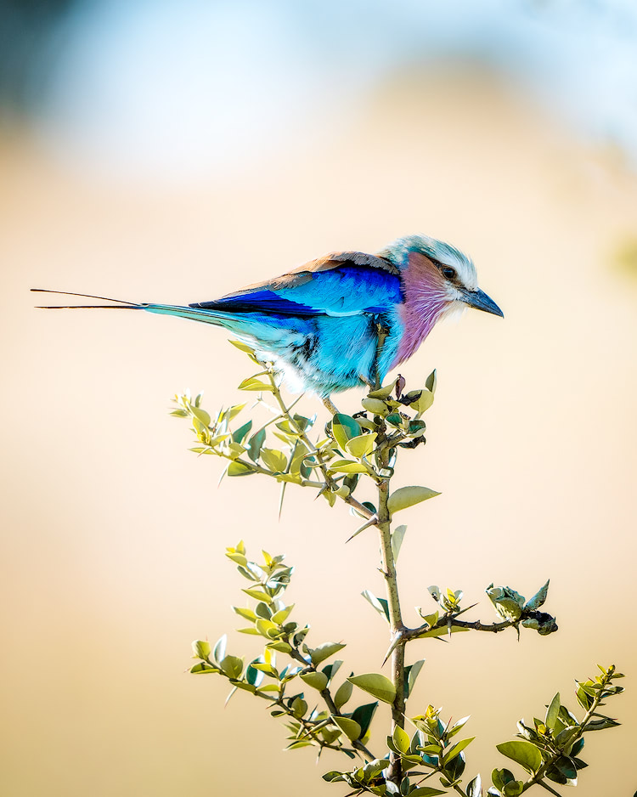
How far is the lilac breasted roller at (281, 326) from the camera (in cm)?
913.3
